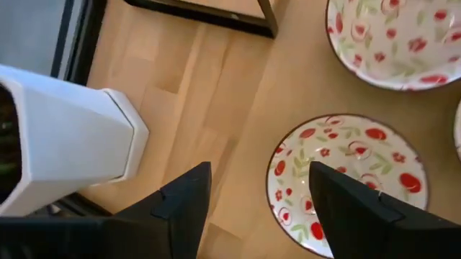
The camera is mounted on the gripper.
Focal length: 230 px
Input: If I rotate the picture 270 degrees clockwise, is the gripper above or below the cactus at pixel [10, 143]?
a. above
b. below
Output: a
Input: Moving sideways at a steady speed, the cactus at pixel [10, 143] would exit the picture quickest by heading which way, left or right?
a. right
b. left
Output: b
